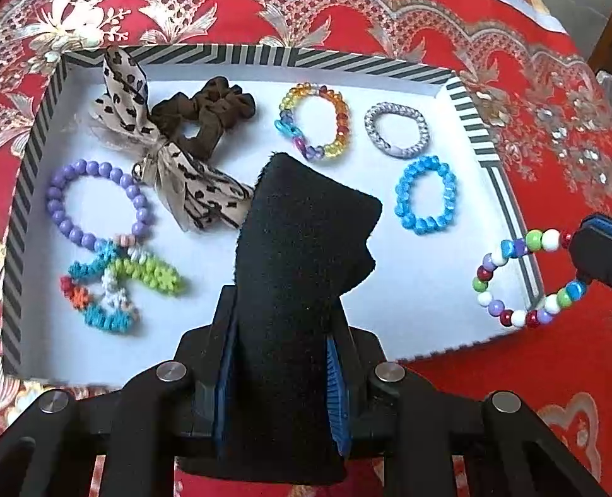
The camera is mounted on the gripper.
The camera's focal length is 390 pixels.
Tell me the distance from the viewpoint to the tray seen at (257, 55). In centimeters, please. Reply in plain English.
Around 26.4cm.
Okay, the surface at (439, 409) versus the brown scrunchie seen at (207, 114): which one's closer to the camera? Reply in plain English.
Going with the surface at (439, 409).
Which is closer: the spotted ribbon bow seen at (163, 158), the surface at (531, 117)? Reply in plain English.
The spotted ribbon bow seen at (163, 158), by the look of it.
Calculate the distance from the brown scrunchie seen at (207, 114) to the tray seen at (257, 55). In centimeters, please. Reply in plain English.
Roughly 6.9cm in a straight line.
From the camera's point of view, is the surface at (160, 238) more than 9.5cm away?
Yes.
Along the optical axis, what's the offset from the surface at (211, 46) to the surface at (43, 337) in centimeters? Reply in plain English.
Estimated -6.9cm.
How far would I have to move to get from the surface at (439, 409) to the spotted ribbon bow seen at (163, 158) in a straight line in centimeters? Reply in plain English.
That's roughly 21.0cm.
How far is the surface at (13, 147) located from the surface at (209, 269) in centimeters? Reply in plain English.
Approximately 17.7cm.
